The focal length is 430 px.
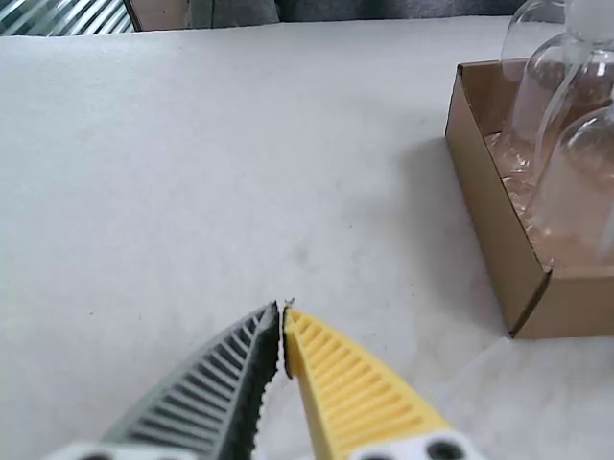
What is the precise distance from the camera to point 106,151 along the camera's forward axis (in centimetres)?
39.1

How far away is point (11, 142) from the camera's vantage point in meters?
0.41

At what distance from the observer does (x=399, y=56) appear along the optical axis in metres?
0.46

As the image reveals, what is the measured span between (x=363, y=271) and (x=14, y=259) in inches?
9.90

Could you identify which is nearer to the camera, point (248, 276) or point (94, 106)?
point (248, 276)

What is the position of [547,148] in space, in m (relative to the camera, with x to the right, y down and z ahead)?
(0.157, -0.055, 0.286)

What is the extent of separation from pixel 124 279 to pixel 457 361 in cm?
21.9

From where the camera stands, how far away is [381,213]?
32.0cm

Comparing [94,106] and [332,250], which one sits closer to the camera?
[332,250]

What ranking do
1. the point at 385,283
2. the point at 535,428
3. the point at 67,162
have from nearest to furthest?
the point at 535,428 < the point at 385,283 < the point at 67,162

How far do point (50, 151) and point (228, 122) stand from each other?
16.5cm

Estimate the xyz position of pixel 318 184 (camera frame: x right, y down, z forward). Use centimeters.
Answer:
(0.8, -3.7, 34.5)

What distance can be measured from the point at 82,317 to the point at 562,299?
279 mm

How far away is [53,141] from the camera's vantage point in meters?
0.41

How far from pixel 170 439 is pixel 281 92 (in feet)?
1.29

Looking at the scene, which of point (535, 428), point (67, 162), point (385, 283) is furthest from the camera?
point (67, 162)

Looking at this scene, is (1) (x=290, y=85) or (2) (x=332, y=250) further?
(1) (x=290, y=85)

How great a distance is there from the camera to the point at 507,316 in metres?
0.25

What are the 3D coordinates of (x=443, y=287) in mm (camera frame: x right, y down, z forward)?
(86, 36, 275)

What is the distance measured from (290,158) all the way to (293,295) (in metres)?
0.14

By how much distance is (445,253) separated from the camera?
0.29m

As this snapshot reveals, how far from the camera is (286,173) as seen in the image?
35.5 centimetres

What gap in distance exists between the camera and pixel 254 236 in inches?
12.31
